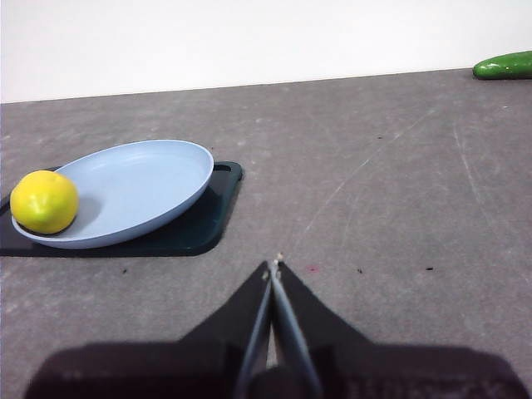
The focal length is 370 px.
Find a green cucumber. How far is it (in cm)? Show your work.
Position in the image: (502, 65)
Edges: (502, 55), (502, 79)
Size in the image = 79 - 55 = 24 px
Actual size ~ 4.1 cm
Distance from the camera = focal length * actual size / size in the image = 370 * 4.1 / 24 = 63.2 cm
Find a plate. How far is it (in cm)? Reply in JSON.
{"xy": [141, 187], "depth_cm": 42.0}
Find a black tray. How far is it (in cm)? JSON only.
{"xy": [187, 229], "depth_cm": 35.5}
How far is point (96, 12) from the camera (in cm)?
70.1
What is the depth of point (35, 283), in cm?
32.1
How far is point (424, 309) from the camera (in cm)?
26.0
